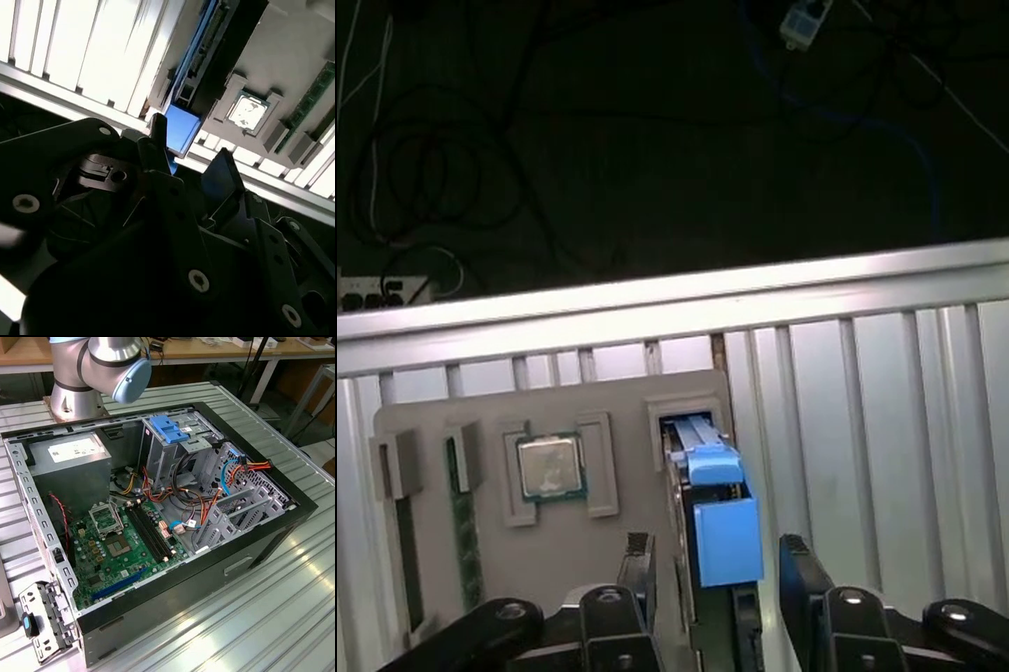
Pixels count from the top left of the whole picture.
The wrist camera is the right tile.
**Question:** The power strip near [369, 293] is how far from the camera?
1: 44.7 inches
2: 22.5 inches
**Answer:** 1

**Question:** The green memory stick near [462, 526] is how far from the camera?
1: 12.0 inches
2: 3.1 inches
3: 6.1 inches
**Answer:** 1

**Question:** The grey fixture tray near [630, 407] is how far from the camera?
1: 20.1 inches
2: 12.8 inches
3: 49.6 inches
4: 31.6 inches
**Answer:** 2

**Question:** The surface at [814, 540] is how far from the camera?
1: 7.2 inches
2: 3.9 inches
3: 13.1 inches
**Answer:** 3

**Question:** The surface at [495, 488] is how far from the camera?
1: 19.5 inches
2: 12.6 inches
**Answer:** 2

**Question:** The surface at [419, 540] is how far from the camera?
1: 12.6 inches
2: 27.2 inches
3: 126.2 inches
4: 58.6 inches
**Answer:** 1

